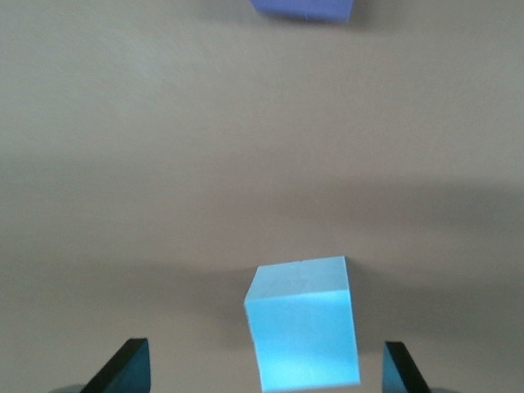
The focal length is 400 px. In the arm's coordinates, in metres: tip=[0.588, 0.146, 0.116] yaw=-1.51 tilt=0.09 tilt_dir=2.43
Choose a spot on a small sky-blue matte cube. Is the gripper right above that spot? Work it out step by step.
Small sky-blue matte cube: at (304, 322)
Going straight down, the gripper lands at: (283, 287)
Gap right in the picture: about 0.013 m
Gap up in the picture: about -0.016 m
Picture right, in the arm's axes = (cos(yaw), sin(yaw)) = (cos(-1.51), sin(-1.51)) = (0.061, -0.998)
Picture up, in the arm's axes = (-sin(yaw), cos(yaw)) = (0.998, 0.061)
Move = gap right * picture right + gap up * picture up = 0.013 * (0.061, -0.998) + (-0.016) * (0.998, 0.061) = (-0.015, -0.014) m
Target = tip + move = (0.588, 0.146) + (-0.015, -0.014) = (0.573, 0.132) m
Length of the move = sqrt((-0.015)^2 + (-0.014)^2) = 0.021 m
Lined up (within 0.02 m)? 0.021 >= 0.02, so no
